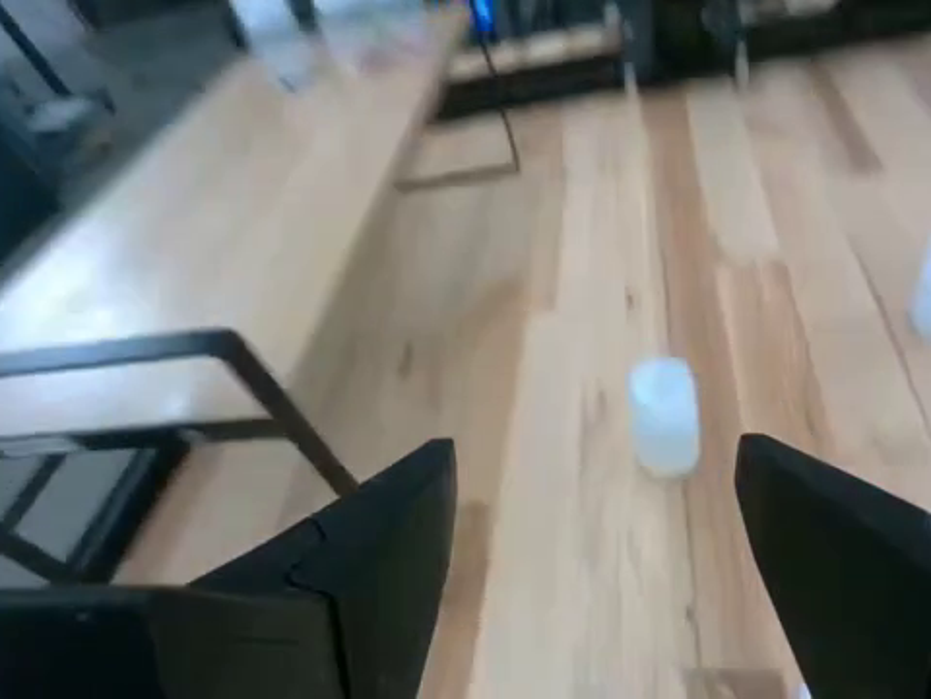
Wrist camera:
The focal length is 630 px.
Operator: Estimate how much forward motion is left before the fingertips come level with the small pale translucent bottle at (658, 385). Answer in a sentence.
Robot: Moving straight along its axis, the tool tip reaches the level of the small pale translucent bottle at (658, 385) after 171 mm.
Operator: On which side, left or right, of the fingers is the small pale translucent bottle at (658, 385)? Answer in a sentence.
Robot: To grasp the small pale translucent bottle at (658, 385), the jaws have to slide right.
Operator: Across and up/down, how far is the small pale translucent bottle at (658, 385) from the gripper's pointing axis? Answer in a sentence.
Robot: In gripper coordinates, pointing the fingers straight at the small pale translucent bottle at (658, 385) calls for a shift of 45 mm to the right and 56 mm down.
